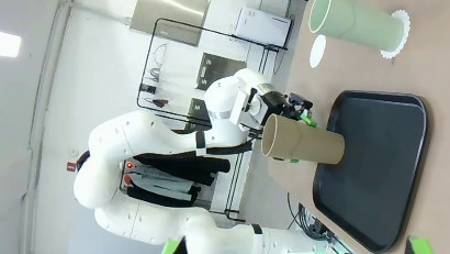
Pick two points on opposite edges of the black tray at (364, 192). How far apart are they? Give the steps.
Actual size: about 26.5 cm
Edge pixels: (352, 235), (387, 93)
Size in pixels = sqrt((387 - 352)^2 + (235 - 93)^2) = 146 px
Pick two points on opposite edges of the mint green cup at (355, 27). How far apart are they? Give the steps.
Actual size: about 7.1 cm
Edge pixels: (352, 42), (361, 3)
Size in pixels = sqrt((361 - 352)^2 + (42 - 3)^2) = 40 px
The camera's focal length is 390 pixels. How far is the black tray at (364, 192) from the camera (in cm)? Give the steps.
Depth = focal length * actual size / size in pixels = 390 * 26.5 / 146 = 70.8 cm
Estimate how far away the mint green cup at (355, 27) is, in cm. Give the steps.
Depth = focal length * actual size / size in pixels = 390 * 7.1 / 40 = 69.2 cm
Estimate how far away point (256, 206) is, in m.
4.323
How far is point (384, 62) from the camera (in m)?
0.727
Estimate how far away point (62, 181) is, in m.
4.304
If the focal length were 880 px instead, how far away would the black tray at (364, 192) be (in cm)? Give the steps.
Depth = focal length * actual size / size in pixels = 880 * 26.5 / 146 = 159.7 cm
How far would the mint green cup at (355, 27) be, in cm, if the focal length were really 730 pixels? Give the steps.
Depth = focal length * actual size / size in pixels = 730 * 7.1 / 40 = 129.6 cm
